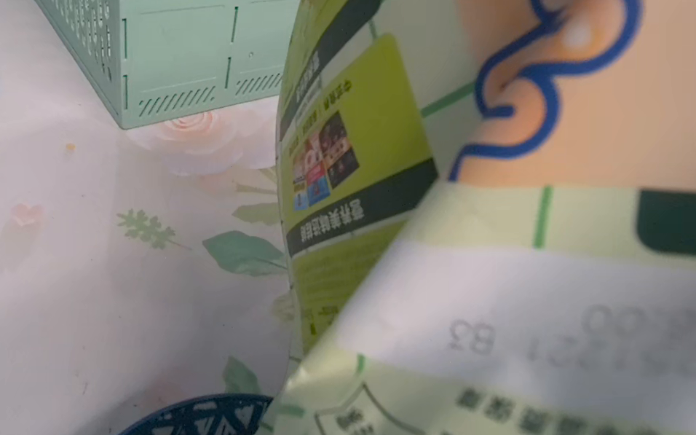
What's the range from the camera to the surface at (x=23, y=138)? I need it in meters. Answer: 0.287 m
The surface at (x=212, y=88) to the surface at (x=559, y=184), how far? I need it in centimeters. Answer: 32.5 cm
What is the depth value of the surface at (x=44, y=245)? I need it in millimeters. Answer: 243 mm
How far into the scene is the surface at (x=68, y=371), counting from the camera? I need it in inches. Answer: 8.1 in
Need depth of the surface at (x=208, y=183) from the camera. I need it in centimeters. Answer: 30.9 cm
